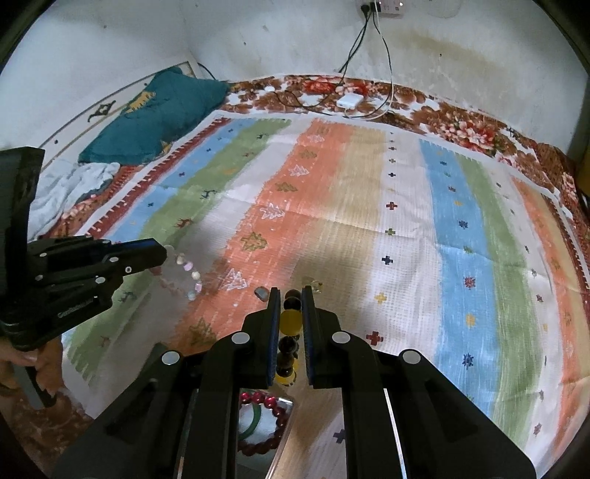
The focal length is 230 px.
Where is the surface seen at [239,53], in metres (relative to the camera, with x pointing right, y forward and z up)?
(-0.265, 0.794, 0.917)

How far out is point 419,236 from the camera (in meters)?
0.316

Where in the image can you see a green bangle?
(256, 416)

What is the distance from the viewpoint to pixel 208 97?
71.9cm

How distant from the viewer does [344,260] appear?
0.985ft

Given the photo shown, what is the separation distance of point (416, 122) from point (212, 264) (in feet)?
2.415

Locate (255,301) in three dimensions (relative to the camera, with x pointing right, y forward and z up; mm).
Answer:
(-47, 268, -74)

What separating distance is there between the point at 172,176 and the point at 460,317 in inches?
24.69

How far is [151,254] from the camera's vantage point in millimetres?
151

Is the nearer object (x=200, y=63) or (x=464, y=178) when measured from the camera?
(x=464, y=178)

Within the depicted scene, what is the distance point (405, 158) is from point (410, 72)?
55.4cm

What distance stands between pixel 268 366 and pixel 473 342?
28.6 cm

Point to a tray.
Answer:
(285,399)

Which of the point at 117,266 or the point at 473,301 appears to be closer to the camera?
the point at 117,266

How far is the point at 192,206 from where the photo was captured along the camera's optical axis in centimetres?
39.2

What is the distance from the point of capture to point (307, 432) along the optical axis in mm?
162

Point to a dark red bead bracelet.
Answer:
(263, 399)

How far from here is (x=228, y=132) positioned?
603 millimetres

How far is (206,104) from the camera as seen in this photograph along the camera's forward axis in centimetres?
70.7

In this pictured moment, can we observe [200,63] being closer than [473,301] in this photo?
No
